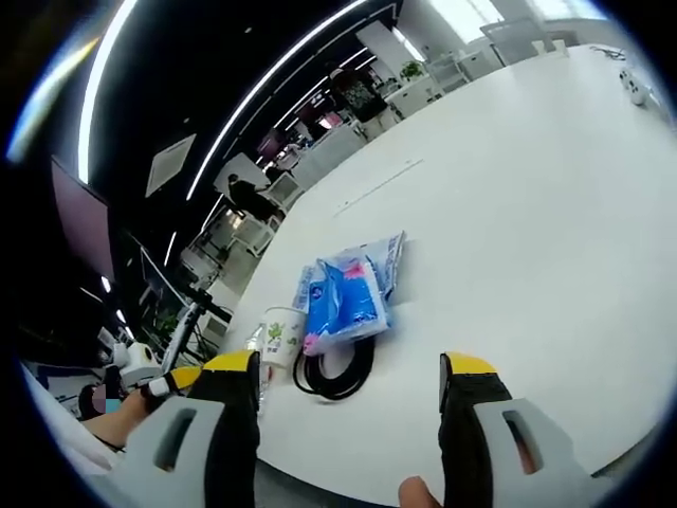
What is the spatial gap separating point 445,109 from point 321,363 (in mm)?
835

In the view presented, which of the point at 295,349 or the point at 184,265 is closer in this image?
the point at 295,349

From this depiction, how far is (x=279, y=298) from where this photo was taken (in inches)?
19.61

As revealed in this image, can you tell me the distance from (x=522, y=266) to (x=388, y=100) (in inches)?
122.17

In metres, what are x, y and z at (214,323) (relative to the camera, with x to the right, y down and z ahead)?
(-1.295, 0.633, 1.789)

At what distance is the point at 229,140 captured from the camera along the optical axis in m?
4.234

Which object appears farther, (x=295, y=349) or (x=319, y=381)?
(x=295, y=349)

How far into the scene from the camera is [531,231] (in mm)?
171

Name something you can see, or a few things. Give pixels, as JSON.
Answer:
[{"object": "cable", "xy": [333, 373]}]

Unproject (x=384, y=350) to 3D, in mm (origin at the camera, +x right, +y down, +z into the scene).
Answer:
(37, 98, 217)

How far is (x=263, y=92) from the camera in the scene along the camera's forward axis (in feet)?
11.872

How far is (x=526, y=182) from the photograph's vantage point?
0.207 m

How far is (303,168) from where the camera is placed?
3.993 feet

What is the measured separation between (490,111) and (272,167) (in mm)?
3193

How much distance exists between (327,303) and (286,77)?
18.098 feet

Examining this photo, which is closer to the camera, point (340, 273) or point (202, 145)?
point (340, 273)

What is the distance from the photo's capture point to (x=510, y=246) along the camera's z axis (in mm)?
184

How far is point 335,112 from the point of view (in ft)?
9.514
